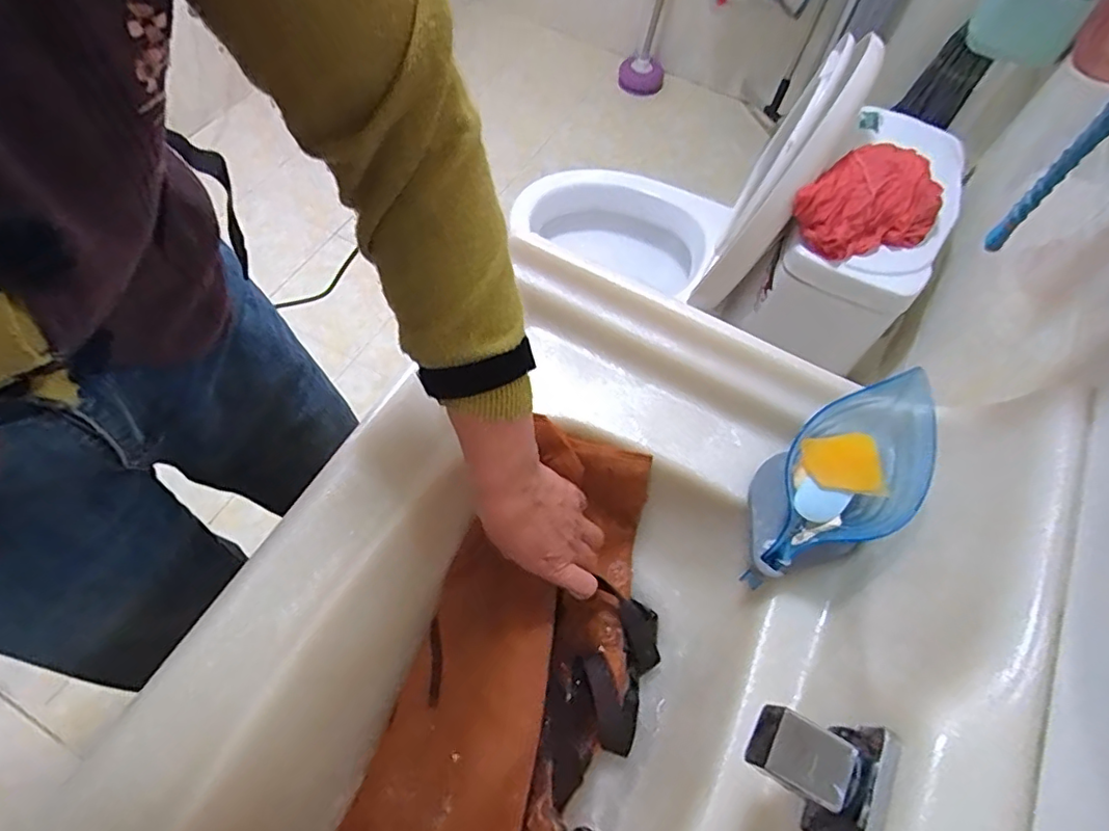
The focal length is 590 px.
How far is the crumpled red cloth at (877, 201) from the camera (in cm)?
77.8
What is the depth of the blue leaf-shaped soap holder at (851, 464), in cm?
45.2
